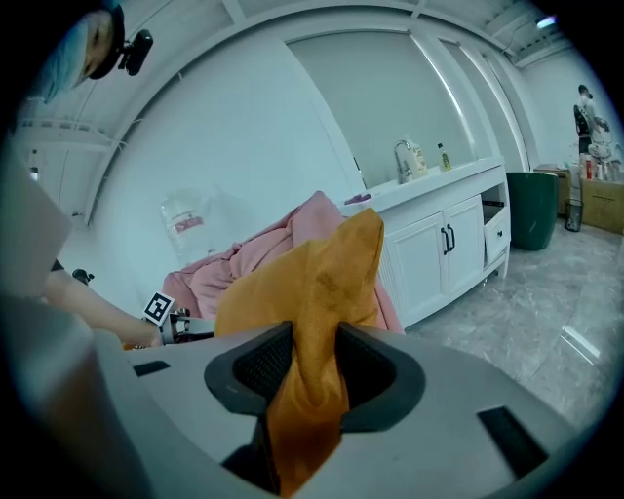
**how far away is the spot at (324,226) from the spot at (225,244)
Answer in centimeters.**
93.6 cm

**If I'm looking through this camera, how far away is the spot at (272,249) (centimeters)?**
36.0 cm

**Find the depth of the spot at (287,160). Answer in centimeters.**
86.7 cm

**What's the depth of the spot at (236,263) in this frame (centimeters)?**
37.7 cm

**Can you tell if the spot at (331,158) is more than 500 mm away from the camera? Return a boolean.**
true

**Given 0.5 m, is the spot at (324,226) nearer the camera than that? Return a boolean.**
true

